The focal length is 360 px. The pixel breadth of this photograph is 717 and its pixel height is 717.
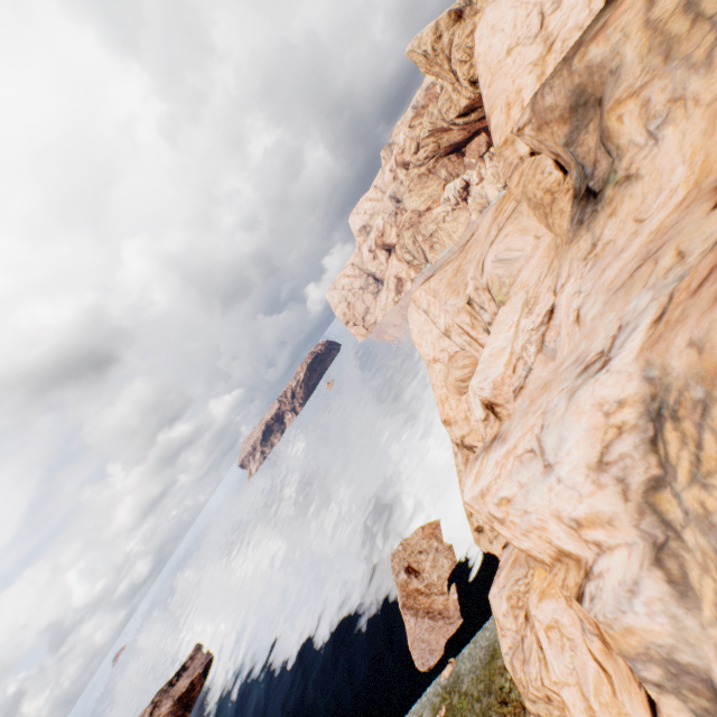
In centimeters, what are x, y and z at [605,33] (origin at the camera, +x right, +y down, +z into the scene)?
(771, -1016, 1120)

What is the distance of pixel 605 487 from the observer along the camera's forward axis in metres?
5.93

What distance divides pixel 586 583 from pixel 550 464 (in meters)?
2.14

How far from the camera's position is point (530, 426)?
821 centimetres

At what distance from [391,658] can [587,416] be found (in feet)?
137

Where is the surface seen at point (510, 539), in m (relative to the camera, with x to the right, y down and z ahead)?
(3.93, 4.69, 9.29)

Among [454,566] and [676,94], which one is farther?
[454,566]

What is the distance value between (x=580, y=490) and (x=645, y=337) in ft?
9.28

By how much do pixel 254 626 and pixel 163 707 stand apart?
90.2 ft

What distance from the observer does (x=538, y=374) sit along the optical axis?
45.0 feet

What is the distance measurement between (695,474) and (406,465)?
5648 cm

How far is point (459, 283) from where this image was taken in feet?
81.1

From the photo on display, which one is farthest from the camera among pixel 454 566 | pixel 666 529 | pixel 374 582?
pixel 374 582

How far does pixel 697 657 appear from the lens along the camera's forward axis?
4699mm

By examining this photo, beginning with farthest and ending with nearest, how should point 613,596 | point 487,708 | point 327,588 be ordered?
point 327,588 → point 487,708 → point 613,596

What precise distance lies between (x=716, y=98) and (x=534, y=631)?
21.7m

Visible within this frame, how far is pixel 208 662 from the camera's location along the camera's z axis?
79812 millimetres

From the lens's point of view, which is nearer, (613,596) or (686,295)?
(686,295)

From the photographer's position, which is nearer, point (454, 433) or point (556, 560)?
point (556, 560)

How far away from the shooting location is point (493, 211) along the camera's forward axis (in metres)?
24.0

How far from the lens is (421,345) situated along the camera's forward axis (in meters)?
36.1

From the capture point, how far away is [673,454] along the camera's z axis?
4.79m

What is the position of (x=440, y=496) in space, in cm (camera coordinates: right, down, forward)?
(1043, 1752, 4541)
